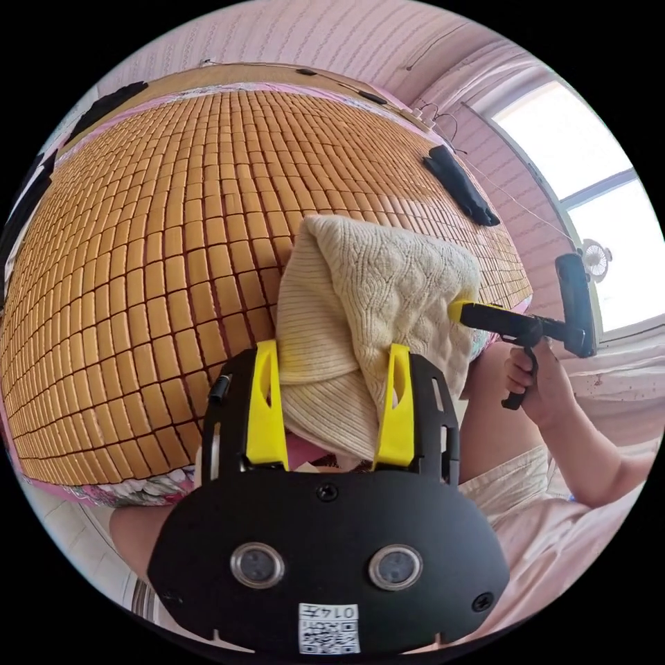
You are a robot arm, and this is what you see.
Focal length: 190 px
In this image, the depth of the surface at (250, 268) is roughly 16.9 cm.
Taking depth into account, the surface at (188, 438) and the surface at (206, 384) are 5.3 cm apart.
From the lens, the surface at (176, 393) is about 12.8 cm away.
The surface at (206, 384) is at a depth of 14.1 cm.
The distance from the surface at (420, 424) to the surface at (240, 259) is 19.5 cm.
